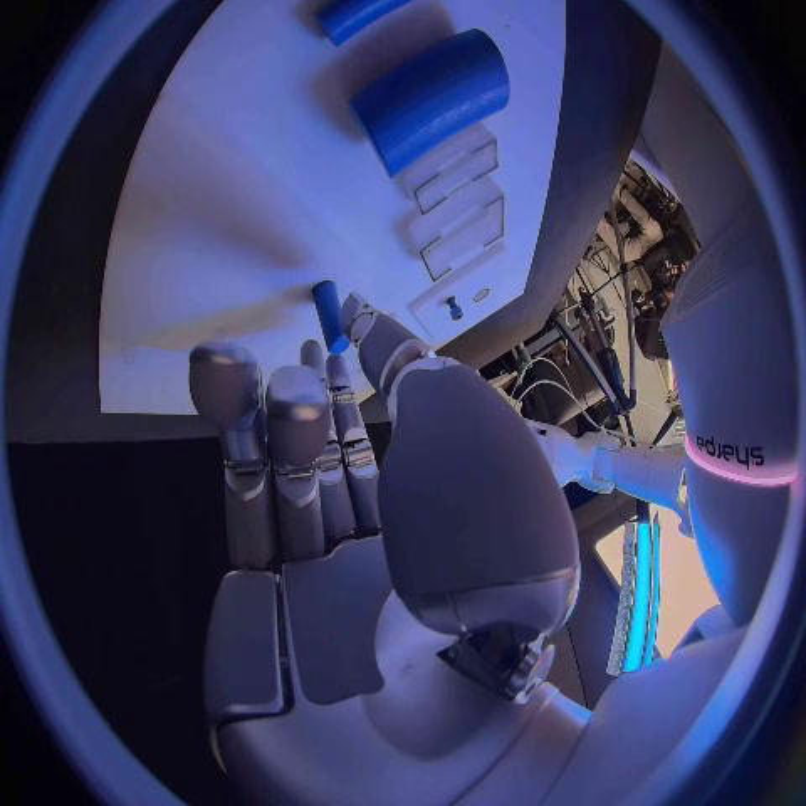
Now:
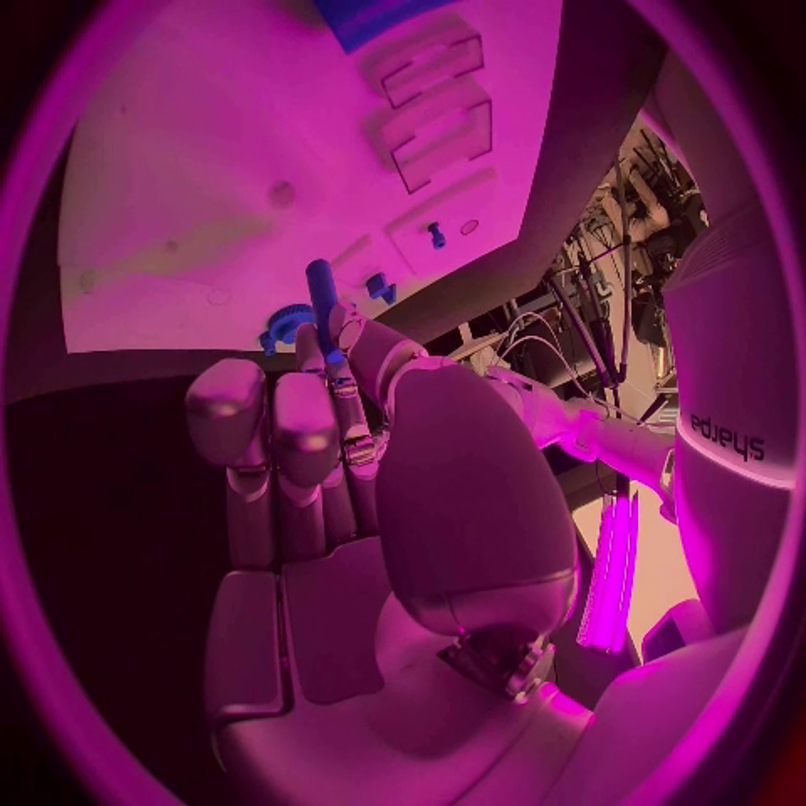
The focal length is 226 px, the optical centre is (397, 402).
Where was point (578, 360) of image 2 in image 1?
[587, 390]
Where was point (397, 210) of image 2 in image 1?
[419, 290]
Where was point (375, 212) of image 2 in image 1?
[401, 294]
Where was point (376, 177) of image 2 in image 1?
[404, 266]
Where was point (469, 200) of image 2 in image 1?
[482, 273]
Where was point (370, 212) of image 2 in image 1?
[397, 295]
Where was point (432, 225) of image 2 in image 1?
[450, 299]
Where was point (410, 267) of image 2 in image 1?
[429, 334]
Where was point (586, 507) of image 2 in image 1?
[609, 537]
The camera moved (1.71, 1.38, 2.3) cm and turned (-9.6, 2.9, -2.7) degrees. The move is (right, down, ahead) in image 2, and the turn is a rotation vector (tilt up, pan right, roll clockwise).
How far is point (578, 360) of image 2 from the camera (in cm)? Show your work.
In image 1: (587, 390)
Lens distortion: too large to triangulate
Estimated depth ≈ 122.0 cm
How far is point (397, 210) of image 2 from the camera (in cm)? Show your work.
In image 1: (419, 290)
Lens distortion: too large to triangulate
Estimated depth ≈ 17.2 cm
